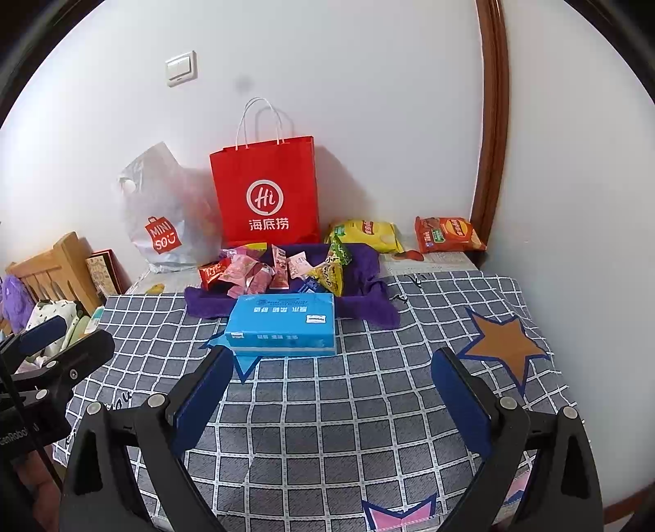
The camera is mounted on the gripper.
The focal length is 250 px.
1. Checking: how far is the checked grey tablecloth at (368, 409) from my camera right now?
Depth: 27.7 centimetres.
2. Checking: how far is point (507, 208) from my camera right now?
Depth: 53.6 centimetres.
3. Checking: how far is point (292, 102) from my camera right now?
Depth: 48.1 centimetres.
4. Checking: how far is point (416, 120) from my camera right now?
Depth: 51.3 centimetres.
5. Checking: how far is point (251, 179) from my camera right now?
Depth: 49.2 centimetres.
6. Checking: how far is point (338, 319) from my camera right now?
Depth: 42.1 centimetres.
